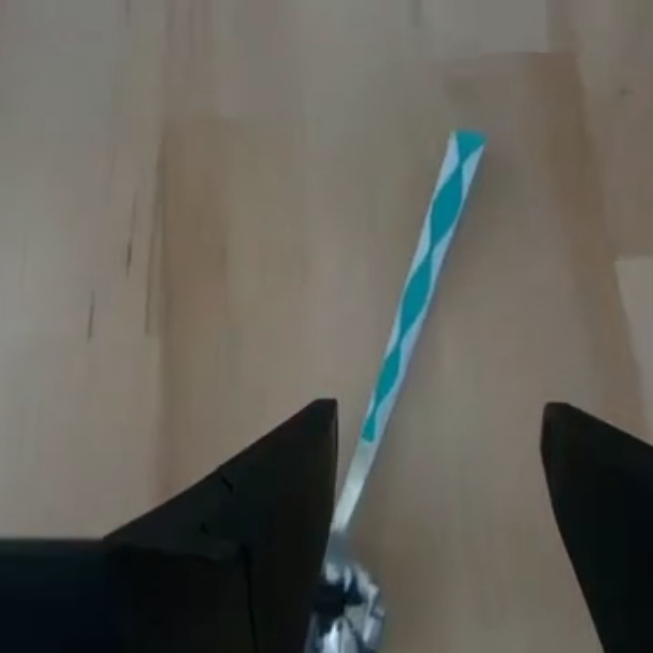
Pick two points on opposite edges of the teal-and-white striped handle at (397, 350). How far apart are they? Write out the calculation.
True size: about 12.1 cm
Edges: (337, 531), (470, 132)
Size in pixels = sqrt((470 - 337)^2 + (531 - 132)^2) = 421 px
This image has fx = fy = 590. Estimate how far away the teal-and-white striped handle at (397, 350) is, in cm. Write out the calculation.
Depth = focal length * true size / size in pixels = 590 * 12.1 / 421 = 17.0 cm
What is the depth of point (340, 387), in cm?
16.7
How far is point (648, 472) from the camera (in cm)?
7.5
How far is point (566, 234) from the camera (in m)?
0.182
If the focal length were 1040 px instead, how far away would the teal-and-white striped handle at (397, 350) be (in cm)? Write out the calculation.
Depth = focal length * true size / size in pixels = 1040 * 12.1 / 421 = 29.9 cm
